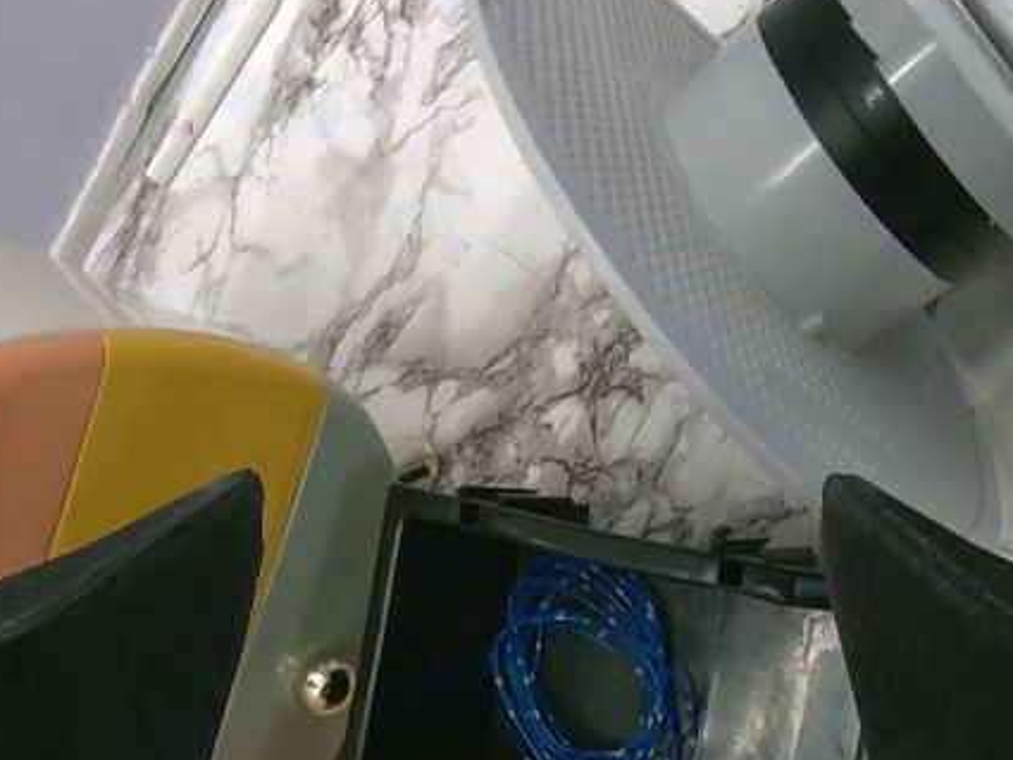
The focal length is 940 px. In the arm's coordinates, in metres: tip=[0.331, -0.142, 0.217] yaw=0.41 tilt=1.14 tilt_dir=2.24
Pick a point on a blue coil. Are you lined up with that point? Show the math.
Blue coil: at (599, 603)
Where the gripper would land if it went straight down: (840, 533)
Offset right in the image ≈ -0.088 m
Offset up in the image ≈ -0.025 m
Image right, in the arm's axes = (cos(yaw), sin(yaw)) = (cos(0.41), sin(0.41)) = (0.917, 0.399)
Image up, in the arm's axes = (-sin(yaw), cos(yaw)) = (-0.399, 0.917)
Move = offset right * image right + offset up * image up = -0.088 * (0.917, 0.399) + (-0.025) * (-0.399, 0.917) = (-0.071, -0.058) m
New position = tip + move = (0.331, -0.142) + (-0.071, -0.058) = (0.260, -0.200) m
Length of the move = sqrt((-0.071)^2 + (-0.058)^2) = 0.092 m
Lined up (within 0.02 m)? 0.092 >= 0.02, so no
